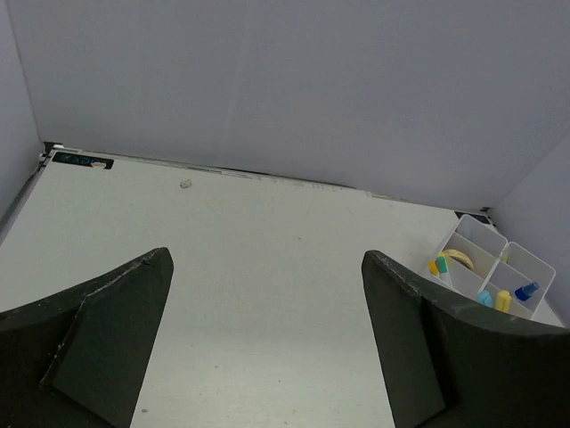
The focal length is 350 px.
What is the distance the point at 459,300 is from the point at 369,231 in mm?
730

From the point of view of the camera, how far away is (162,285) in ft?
0.461

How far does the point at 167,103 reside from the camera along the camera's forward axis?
70.8 centimetres

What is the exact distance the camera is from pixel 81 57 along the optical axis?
0.622 m

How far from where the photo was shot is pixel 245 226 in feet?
2.323

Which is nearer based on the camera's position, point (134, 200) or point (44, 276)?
point (44, 276)

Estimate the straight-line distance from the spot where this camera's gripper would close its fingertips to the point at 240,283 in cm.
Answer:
47.6

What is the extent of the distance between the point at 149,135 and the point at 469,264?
0.711 meters

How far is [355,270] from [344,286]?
2.11 inches

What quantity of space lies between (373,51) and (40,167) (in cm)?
69.9

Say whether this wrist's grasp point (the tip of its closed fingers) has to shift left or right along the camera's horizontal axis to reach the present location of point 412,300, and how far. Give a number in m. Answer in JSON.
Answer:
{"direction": "right", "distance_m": 0.041}

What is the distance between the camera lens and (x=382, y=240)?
2.605ft

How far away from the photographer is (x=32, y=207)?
0.601 m

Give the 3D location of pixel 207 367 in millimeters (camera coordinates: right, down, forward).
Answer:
(-102, 215, 498)

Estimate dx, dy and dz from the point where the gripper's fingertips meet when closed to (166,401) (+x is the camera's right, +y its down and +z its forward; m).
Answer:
(-0.141, 0.225, 0.306)

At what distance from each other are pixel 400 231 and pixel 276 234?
31.6cm

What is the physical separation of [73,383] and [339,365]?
0.536 meters

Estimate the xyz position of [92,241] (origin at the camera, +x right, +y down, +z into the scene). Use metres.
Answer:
(-0.315, 0.040, 0.588)

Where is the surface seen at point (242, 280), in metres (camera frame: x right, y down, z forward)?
(-0.063, 0.111, 0.618)

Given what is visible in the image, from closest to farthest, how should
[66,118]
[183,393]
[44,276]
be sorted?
[183,393], [44,276], [66,118]

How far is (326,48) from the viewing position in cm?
65.8

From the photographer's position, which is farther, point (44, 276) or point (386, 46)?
point (386, 46)

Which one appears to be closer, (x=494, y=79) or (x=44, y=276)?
(x=44, y=276)

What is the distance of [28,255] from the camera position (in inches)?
21.26

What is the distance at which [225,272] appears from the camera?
0.619 metres

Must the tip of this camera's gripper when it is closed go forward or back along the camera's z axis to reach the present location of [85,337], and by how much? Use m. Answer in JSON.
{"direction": "back", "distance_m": 0.064}

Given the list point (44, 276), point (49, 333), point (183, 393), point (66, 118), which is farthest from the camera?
point (66, 118)
